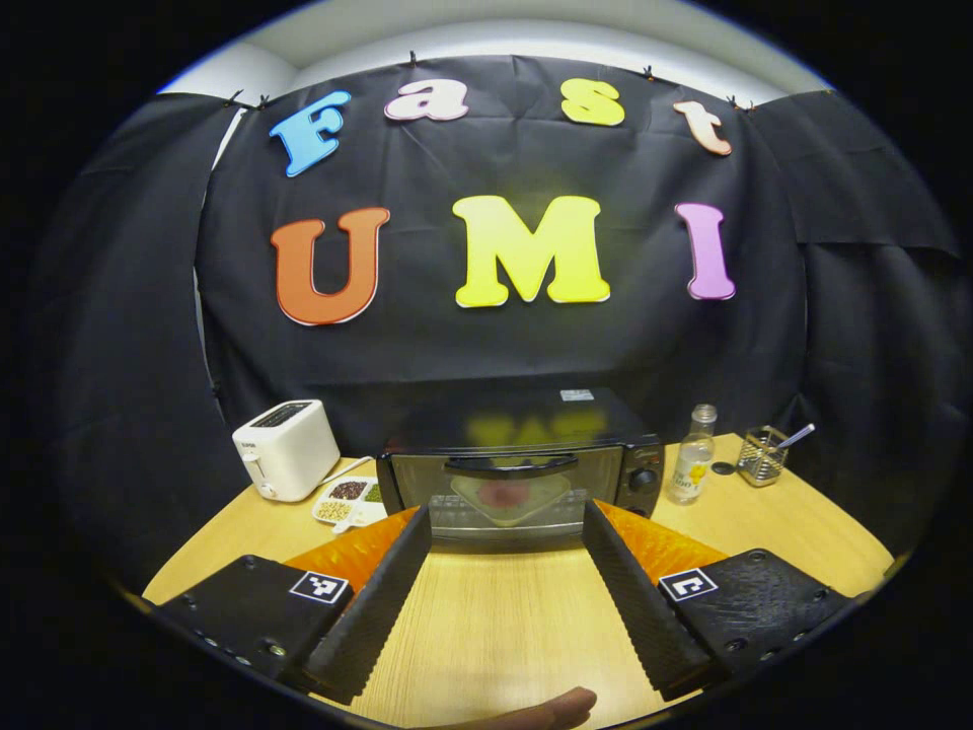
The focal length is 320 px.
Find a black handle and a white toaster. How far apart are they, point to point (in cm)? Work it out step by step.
Black handle: pixel (469, 467), depth ~ 30.6 cm
White toaster: pixel (285, 442), depth ~ 43.0 cm
Offset in the image plane ~ 33.0 cm
Depth offset = 43.0 - 30.6 = 12.4 cm
Total distance = sqrt(offset in the image plane**2 + depth offset**2) = sqrt(33.0**2 + 12.4**2) = 35.3 cm
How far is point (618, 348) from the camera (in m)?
0.67
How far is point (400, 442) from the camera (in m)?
0.34
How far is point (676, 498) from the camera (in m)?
0.43
